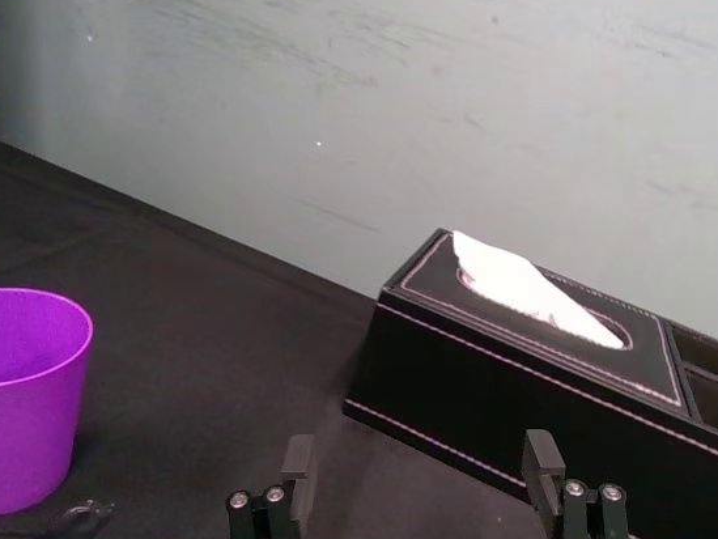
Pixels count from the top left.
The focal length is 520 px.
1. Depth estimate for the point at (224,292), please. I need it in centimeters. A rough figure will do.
41 cm, roughly.
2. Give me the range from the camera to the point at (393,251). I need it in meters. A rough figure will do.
0.71 m, roughly.
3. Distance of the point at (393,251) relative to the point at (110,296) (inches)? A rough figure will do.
approx 16 in
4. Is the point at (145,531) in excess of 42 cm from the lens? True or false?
false
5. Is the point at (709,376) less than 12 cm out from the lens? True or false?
false
